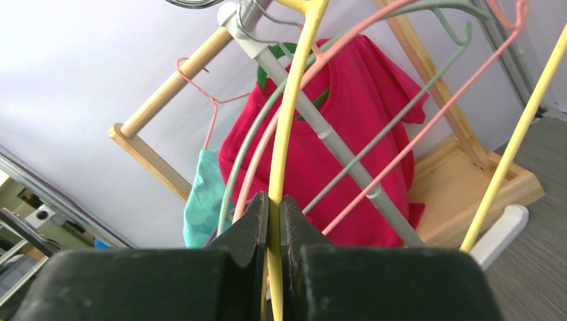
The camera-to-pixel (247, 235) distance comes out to 87 millimetres.
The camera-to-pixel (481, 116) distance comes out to 683 millimetres.
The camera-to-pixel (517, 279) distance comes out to 439 millimetres.
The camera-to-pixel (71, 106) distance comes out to 648 millimetres.
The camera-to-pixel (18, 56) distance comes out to 603 millimetres.
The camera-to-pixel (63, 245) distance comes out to 709 millimetres.
